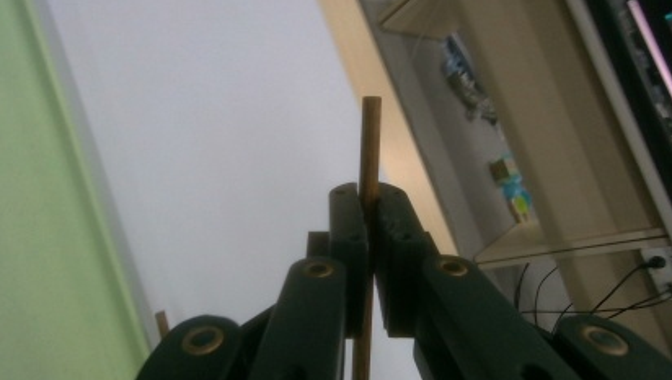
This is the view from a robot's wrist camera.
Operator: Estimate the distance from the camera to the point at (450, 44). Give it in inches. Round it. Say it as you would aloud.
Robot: Eighty-two inches.
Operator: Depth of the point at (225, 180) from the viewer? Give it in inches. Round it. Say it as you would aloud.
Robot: Nine inches.
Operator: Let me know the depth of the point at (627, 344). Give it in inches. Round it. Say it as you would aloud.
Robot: Two inches.
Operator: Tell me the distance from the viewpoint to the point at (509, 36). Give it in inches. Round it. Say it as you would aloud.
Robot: Fifty-three inches.
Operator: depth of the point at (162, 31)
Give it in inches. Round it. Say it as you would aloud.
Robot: Nine inches.
